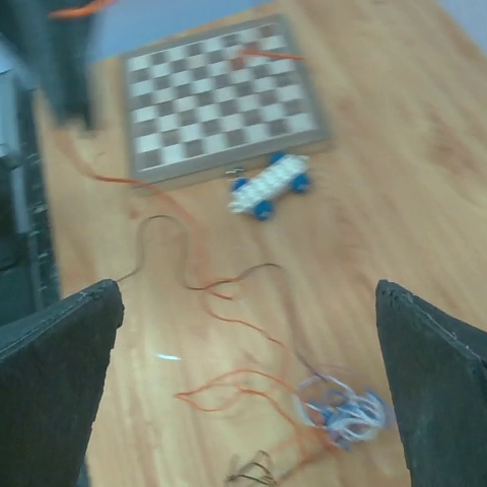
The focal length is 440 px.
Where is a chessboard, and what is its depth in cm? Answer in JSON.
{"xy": [217, 114], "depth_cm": 64.6}
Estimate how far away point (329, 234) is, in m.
0.560
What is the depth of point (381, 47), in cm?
70.7
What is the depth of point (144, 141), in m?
0.637
